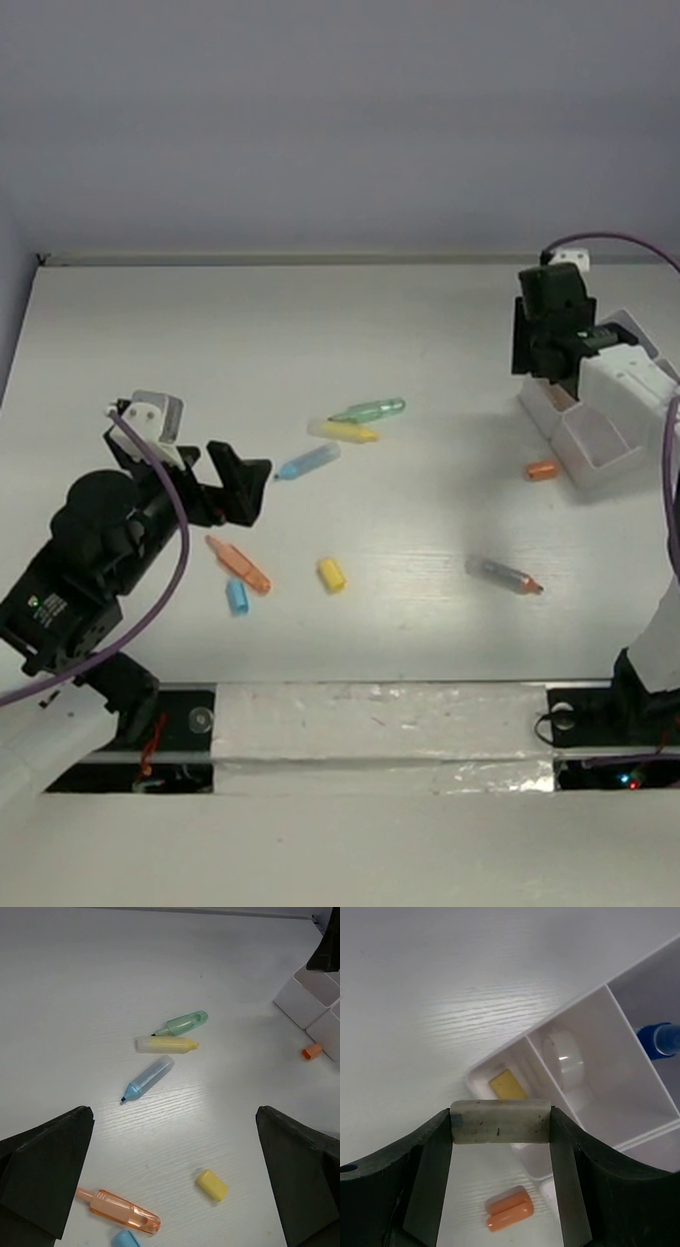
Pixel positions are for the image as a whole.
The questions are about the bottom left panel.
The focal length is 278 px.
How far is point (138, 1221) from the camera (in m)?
0.319
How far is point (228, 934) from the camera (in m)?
0.636
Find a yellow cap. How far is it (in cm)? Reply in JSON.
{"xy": [212, 1185], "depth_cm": 36.3}
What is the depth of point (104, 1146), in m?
0.353
